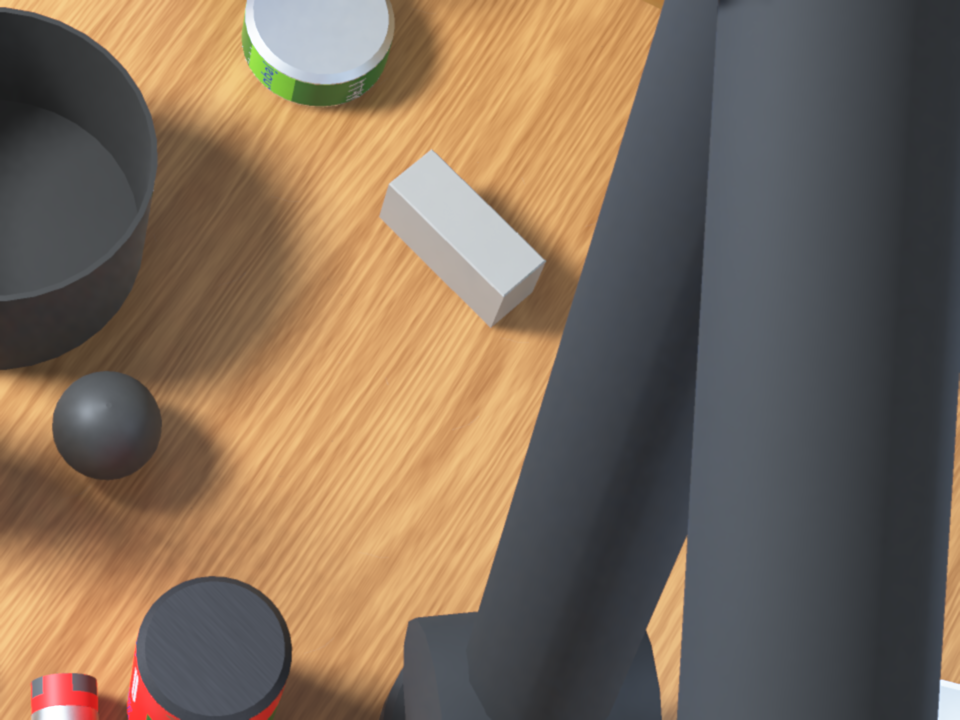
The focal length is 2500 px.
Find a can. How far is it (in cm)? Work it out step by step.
Pixel: (210, 654)
Edges: (135, 648), (291, 648)
Apparent size = 291 - 135 = 156 px
True size ~ 7.3 cm
Distance = focal length * true size / apparent size = 2500 * 7.3 / 156 = 117.0 cm
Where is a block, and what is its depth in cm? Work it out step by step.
Pixel: (461, 238)
Edges: (399, 175), (523, 299)
Apparent size = sqrt((523 - 399)**2 + (299 - 175)**2) = 175 px
True size ~ 9.7 cm
Distance = focal length * true size / apparent size = 2500 * 9.7 / 175 = 138.6 cm
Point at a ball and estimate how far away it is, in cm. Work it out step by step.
Pixel: (106, 425)
Edges: (52, 425), (161, 425)
Apparent size = 161 - 52 = 109 px
True size ~ 5.6 cm
Distance = focal length * true size / apparent size = 2500 * 5.6 / 109 = 128.4 cm
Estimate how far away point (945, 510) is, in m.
0.706
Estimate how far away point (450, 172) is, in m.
1.379
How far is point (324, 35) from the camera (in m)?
1.408
